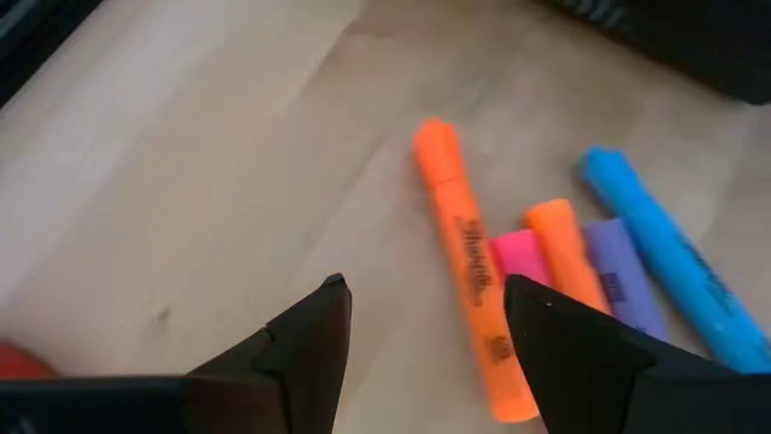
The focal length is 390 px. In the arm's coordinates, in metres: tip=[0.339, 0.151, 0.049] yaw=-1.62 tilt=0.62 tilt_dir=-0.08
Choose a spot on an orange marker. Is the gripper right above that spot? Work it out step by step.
Orange marker: pixel (464, 252)
Where the gripper would land: (410, 302)
Offset right in the picture ≈ 0.019 m
Offset up in the picture ≈ 0.018 m
Picture right, in the arm's axes = (cos(yaw), sin(yaw)) = (cos(-1.62), sin(-1.62)) = (-0.049, -0.999)
Picture up, in the arm's axes = (-sin(yaw), cos(yaw)) = (0.999, -0.049)
Move = offset right × picture right + offset up × picture up = 0.019 × (-0.049, -0.999) + 0.018 × (0.999, -0.049) = (0.017, -0.020) m
Goal = tip + move = (0.339, 0.151) + (0.017, -0.020) = (0.356, 0.131) m
Distance to move = √(0.017² + (-0.020)²) = 0.026 m
Lined up (within 0.02 m)? 0.026 ≥ 0.02, so no
